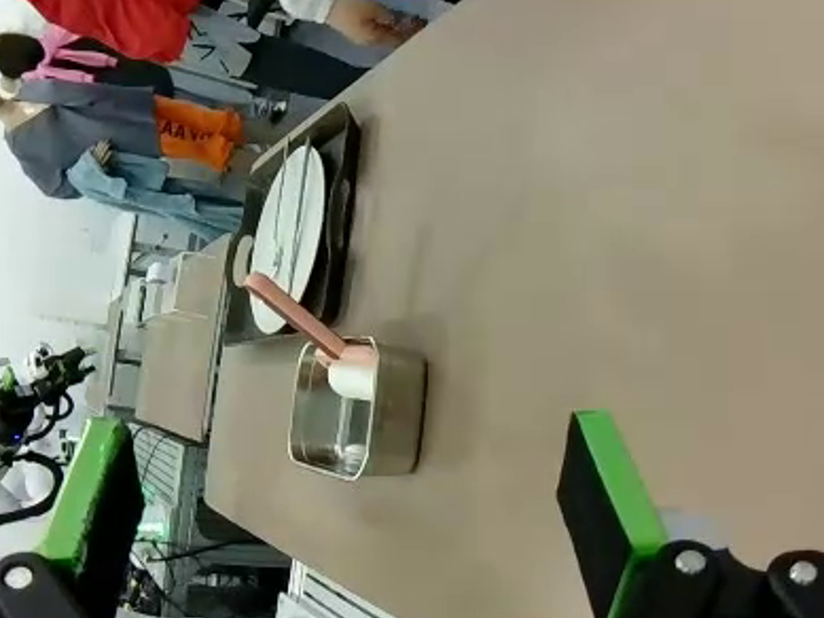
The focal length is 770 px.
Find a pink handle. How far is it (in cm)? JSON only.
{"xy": [259, 284], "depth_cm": 67.6}
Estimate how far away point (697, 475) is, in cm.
38.1
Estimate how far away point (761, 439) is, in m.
0.350
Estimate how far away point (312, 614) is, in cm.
105.9
